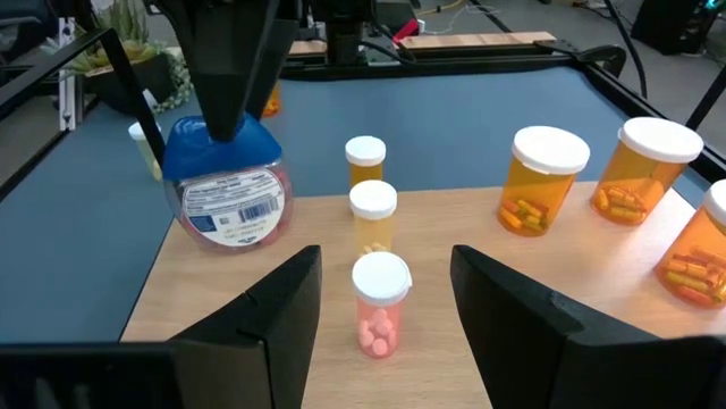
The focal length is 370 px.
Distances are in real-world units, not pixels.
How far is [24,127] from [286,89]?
0.349 meters

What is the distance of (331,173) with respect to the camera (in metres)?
0.396

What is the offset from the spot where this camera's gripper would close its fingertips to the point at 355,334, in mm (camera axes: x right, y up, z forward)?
(-14, -58, 102)

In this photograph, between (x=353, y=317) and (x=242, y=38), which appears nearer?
(x=242, y=38)

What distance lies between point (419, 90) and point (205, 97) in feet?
1.346

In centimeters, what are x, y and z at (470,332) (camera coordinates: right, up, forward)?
(2.8, -3.3, 9.4)

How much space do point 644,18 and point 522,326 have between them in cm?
385.7

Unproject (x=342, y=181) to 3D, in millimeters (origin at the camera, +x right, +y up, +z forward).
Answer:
(-20, 21, 385)

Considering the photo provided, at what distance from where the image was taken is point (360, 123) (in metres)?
0.472

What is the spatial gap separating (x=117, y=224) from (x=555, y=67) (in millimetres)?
635

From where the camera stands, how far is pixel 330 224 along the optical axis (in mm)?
277

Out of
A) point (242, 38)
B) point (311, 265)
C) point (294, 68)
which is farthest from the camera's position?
point (294, 68)

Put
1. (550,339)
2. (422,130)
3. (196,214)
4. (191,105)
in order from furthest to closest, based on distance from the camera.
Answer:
(191,105) → (422,130) → (196,214) → (550,339)

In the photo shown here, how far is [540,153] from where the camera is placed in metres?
0.226

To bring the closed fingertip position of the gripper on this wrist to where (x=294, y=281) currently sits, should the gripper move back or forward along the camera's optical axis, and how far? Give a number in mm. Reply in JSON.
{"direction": "back", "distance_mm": 30}

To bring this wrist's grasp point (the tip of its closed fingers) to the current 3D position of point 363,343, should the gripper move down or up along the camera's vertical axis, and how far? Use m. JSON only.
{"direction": "down", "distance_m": 0.058}

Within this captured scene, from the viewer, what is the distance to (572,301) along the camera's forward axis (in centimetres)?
7.2

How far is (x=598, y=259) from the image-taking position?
0.247 m

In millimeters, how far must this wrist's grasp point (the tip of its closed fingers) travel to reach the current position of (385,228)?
104

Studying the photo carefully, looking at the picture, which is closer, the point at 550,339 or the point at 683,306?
the point at 550,339

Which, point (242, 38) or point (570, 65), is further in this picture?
point (570, 65)

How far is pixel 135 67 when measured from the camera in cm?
45.0

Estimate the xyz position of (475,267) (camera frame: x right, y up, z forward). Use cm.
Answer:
(2.8, -1.6, 9.0)

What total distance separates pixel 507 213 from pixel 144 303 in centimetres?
25.1

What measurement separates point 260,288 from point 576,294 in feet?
0.722

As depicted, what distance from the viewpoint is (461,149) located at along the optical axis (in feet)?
1.388

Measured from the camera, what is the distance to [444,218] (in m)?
0.280
